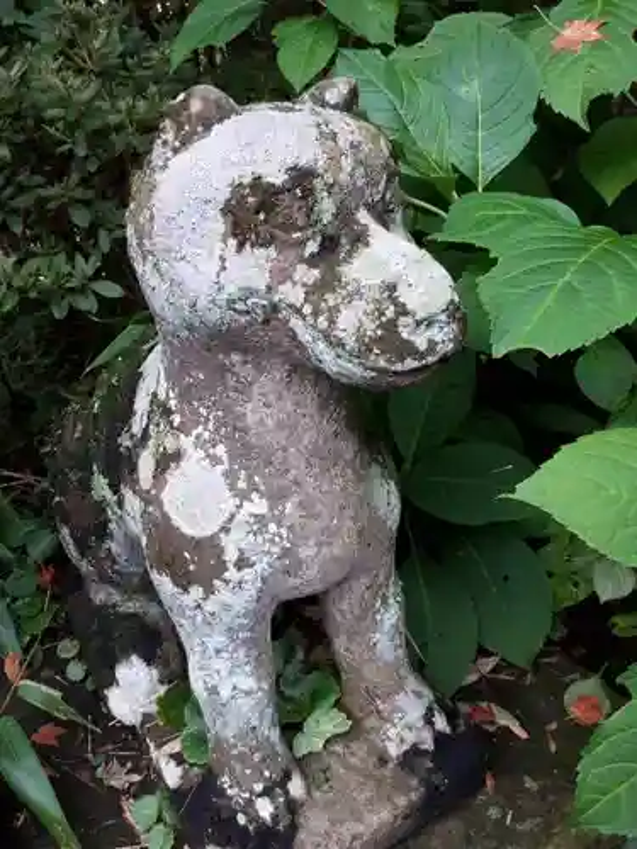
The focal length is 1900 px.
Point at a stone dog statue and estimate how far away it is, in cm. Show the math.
Pixel: (259, 452)
Opposite edges: (245, 846), (272, 106)
Size in the image = √((272 - 245)² + (846 - 106)²) = 740 px
Actual size ≈ 56.0 cm
Distance from the camera = focal length × actual size / size in the image = 1900 × 56.0 / 740 = 143.8 cm
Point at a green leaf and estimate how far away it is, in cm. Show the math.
Pixel: (484, 94)
Opposite edges: (471, 14), (496, 174)
Size in the image = √((496 - 471)² + (174 - 14)²) = 162 px
Actual size ≈ 13.5 cm
Distance from the camera = focal length × actual size / size in the image = 1900 × 13.5 / 162 = 158.3 cm
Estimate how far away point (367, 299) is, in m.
1.320
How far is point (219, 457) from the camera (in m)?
1.429
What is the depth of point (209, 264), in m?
1.328
